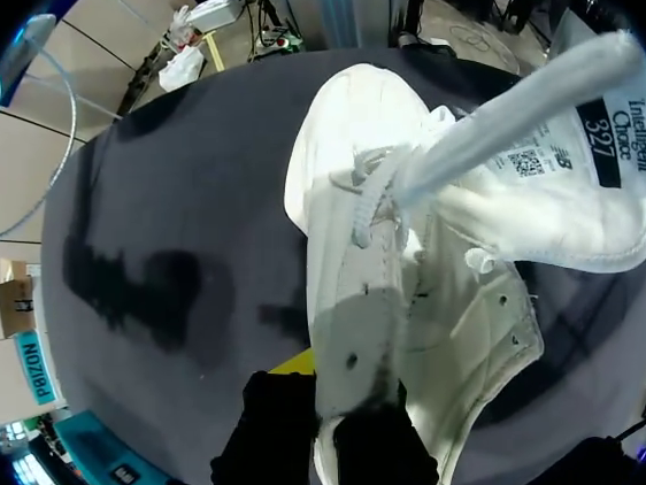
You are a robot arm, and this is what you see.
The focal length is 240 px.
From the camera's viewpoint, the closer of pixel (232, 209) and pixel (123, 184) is pixel (232, 209).
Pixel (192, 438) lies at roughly 20.3 cm from the camera.
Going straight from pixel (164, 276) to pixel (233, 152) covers 14.9 cm.
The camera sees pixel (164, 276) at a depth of 22.1 cm.
